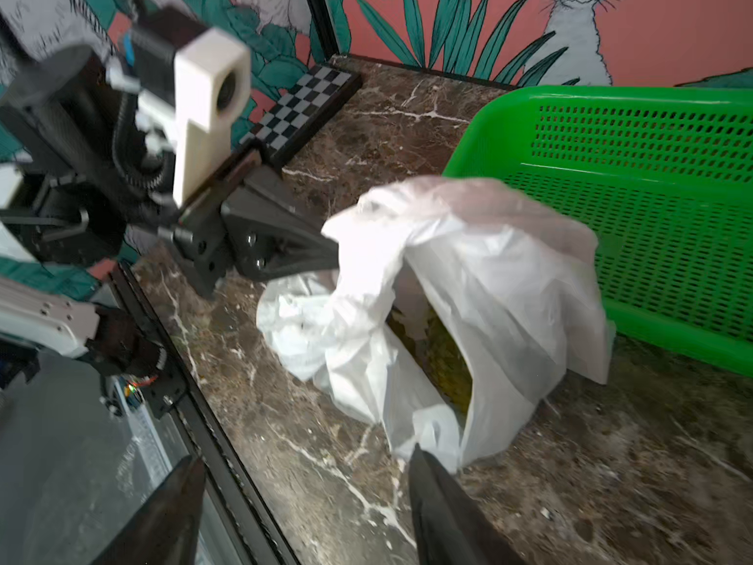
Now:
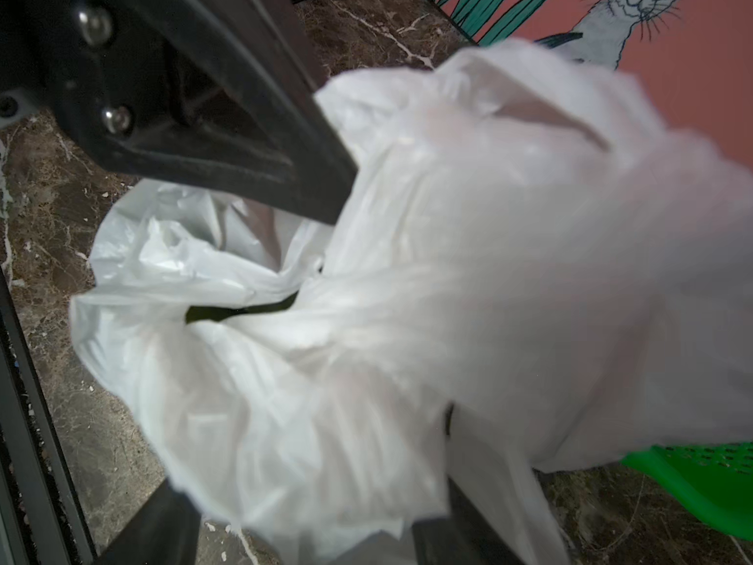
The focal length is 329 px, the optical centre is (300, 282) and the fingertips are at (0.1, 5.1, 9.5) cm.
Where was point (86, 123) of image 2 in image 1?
[251, 269]
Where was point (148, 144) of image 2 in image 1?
[272, 267]
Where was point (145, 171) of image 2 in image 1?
[273, 277]
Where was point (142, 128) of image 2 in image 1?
[269, 262]
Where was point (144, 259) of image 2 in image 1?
[281, 314]
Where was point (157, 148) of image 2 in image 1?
[275, 267]
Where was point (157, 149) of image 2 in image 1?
[276, 267]
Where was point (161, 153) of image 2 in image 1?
[277, 268]
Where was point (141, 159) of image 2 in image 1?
[271, 274]
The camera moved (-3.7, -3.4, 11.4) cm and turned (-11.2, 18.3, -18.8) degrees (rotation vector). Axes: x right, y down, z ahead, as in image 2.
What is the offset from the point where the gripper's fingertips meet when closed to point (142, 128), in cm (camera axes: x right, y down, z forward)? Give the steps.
In image 1: (269, 262)
Lens distortion: small, but non-square pixels can throw off triangulation
Depth by eye: about 8.7 cm
Right of the camera: about -4.2 cm
Down from the camera: about -3.8 cm
Offset = (right, down, depth) - fingertips = (-4.2, -3.8, 8.7) - (0.1, 5.1, 9.5) = (-4.3, -8.9, -0.8) cm
Is that point where the fingertips would close? no
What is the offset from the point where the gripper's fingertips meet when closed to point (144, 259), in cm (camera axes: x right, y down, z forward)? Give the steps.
In image 1: (281, 314)
Lens distortion: small, but non-square pixels can throw off triangulation
Depth by eye: about 9.5 cm
Right of the camera = (x - centre x) * depth / focal length = (144 - 300) * 9.5 / 329 = -4.5 cm
Down from the camera = (y - centre y) * depth / focal length = (259 - 282) * 9.5 / 329 = -0.7 cm
Offset = (right, down, depth) - fingertips = (-4.5, -0.7, 9.5) - (0.1, 5.1, 9.5) = (-4.6, -5.8, 0.0) cm
Is that point where the fingertips would close? no
